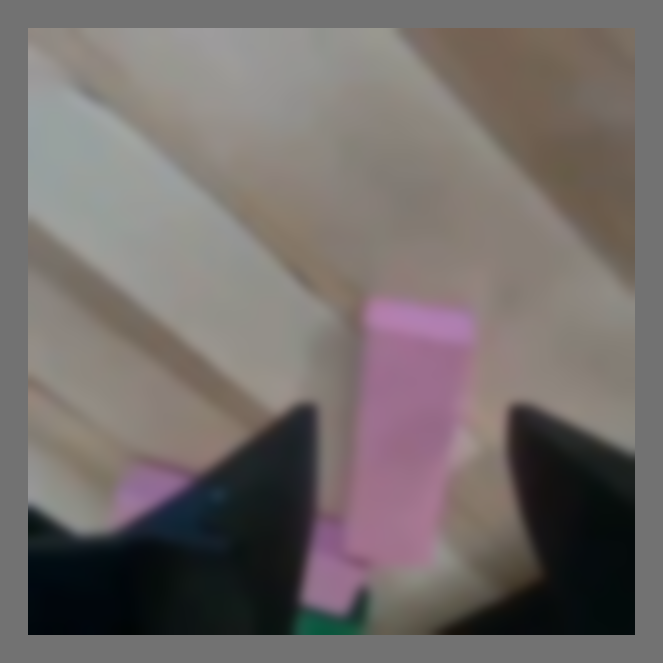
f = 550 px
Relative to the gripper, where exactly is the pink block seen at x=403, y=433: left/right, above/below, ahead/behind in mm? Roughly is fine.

left by 3, down by 15, forward by 22

